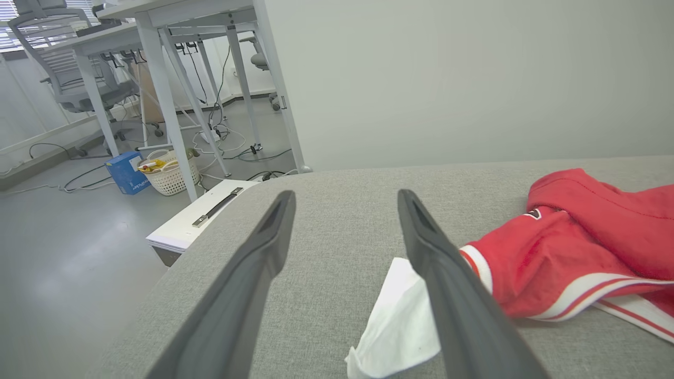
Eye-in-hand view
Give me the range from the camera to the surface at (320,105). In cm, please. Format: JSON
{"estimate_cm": 66.7}

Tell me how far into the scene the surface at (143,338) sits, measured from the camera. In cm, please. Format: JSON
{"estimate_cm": 25.3}

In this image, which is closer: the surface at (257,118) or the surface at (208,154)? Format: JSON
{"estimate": "surface at (208,154)"}

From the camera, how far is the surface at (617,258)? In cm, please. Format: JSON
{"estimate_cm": 20.1}

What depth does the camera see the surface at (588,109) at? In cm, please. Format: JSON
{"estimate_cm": 52.2}

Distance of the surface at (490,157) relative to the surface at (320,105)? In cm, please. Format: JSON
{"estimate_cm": 44.5}

